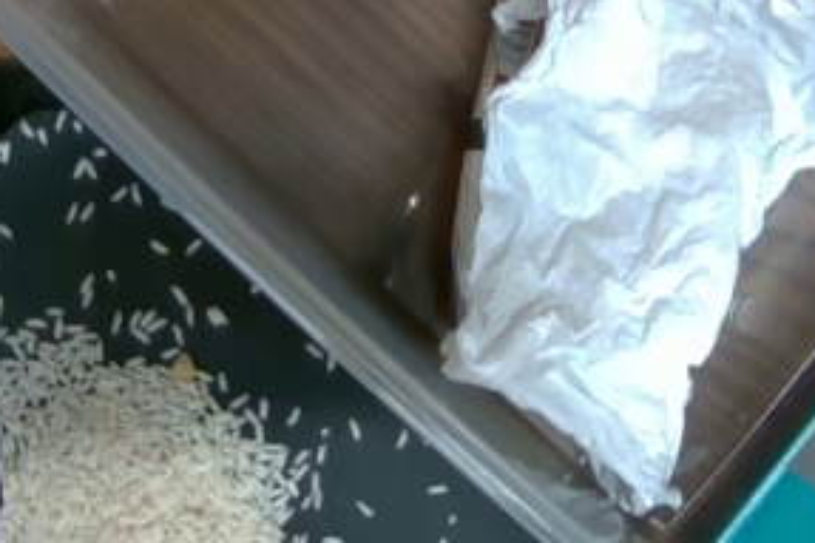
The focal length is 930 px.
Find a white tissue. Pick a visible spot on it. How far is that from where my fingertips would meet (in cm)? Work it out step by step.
Where the fingertips would meet: pixel (430, 475), depth: about 9.5 cm
White tissue: pixel (699, 86), depth: about 27.5 cm
Ahead = object depth - fingertip depth = 27.5 - 9.5 = 18.0 cm
Right of the fingertips: about 7.9 cm
Down from the fingertips: about -5.2 cm
Distance = sqrt(ahead^2 + right^2 + down^2) = sqrt(18.0^2 + 7.9^2 + (-5.2)^2) = 20.3 cm
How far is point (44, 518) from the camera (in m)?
0.28
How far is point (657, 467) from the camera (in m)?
0.25
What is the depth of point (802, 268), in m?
0.32
